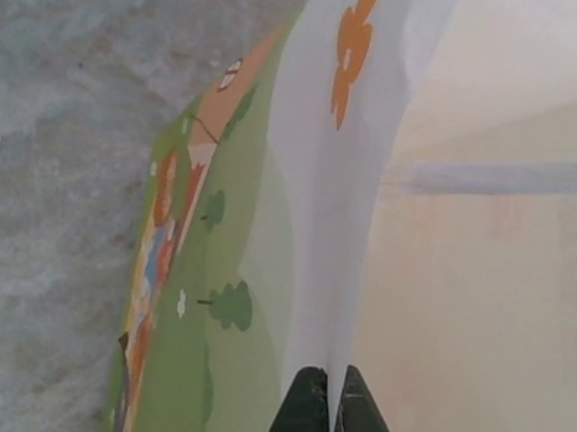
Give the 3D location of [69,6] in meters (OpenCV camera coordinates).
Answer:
(-0.143, -0.137, 0.378)

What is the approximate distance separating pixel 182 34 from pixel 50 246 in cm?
16.8

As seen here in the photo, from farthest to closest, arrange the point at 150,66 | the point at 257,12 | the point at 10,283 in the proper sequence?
the point at 257,12, the point at 150,66, the point at 10,283

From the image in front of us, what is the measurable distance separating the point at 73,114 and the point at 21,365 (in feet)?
0.49

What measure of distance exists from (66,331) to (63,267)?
1.45 inches

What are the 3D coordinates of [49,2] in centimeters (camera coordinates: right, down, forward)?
(-15.5, -13.8, 37.4)

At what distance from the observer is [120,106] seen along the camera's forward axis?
0.37 metres

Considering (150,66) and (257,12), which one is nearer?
(150,66)

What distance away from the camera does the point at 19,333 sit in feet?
1.07

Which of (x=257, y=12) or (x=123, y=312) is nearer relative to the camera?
(x=123, y=312)

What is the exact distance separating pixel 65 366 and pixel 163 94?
178 millimetres

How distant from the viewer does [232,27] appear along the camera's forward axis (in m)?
0.41

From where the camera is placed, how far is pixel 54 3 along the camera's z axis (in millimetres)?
375

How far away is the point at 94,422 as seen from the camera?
0.33 metres

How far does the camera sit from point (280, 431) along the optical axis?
7.2 centimetres

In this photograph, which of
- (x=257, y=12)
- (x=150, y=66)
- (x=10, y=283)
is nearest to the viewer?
(x=10, y=283)

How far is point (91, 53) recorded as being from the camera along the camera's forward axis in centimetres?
37.5

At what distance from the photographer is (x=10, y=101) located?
35.2cm

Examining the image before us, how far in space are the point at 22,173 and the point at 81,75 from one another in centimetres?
7.3

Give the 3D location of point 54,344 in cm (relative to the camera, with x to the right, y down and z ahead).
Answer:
(-13.0, 7.2, 32.9)

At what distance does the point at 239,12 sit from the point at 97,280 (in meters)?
0.21

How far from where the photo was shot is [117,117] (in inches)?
14.57
